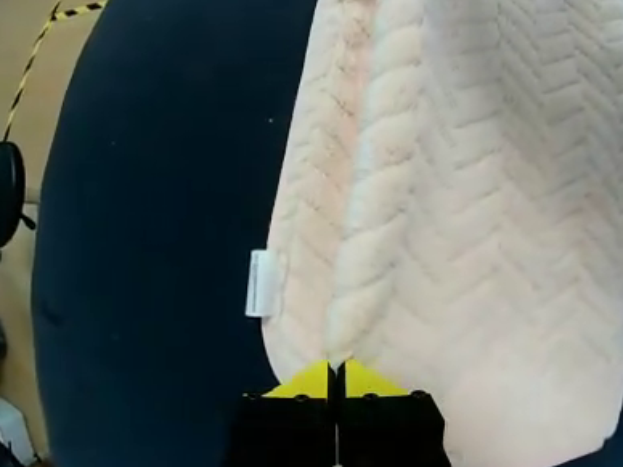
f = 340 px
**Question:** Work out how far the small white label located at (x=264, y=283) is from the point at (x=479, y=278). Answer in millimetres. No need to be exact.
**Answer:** 96 mm

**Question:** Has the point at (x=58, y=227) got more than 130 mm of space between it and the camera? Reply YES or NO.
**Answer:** YES

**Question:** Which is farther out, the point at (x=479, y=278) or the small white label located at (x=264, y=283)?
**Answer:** the small white label located at (x=264, y=283)

